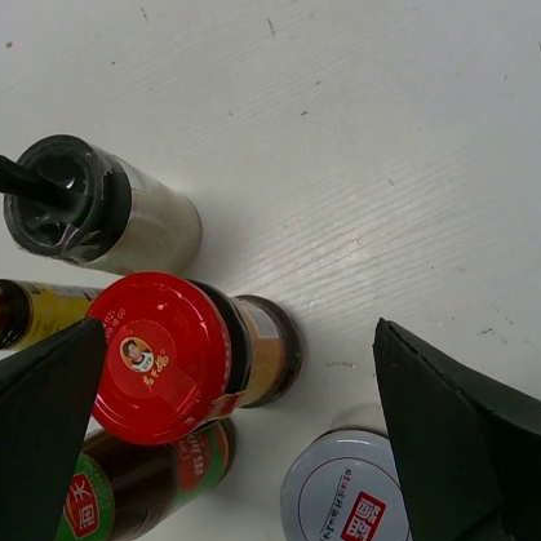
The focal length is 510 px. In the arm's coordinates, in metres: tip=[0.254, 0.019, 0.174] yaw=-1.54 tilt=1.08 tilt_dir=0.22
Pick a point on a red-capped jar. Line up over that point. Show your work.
Red-capped jar: pixel (198, 353)
Going straight down, the gripper lands at: (339, 345)
Gap right in the picture ≈ -0.027 m
Gap up in the picture ≈ -0.006 m
Picture right, in the arm's axes = (cos(yaw), sin(yaw)) = (cos(-1.54), sin(-1.54)) = (0.031, -1.000)
Picture up, in the arm's axes = (-sin(yaw), cos(yaw)) = (1.000, 0.031)
Move = gap right × picture right + gap up × picture up = -0.027 × (0.031, -1.000) + (-0.006) × (1.000, 0.031) = (-0.007, 0.027) m
Target = tip + move = (0.254, 0.019) + (-0.007, 0.027) = (0.247, 0.046) m
Distance to move = √((-0.007)² + 0.027²) = 0.028 m
Lined up to begin with (within 0.02 m)? 0.028 ≥ 0.02, so no
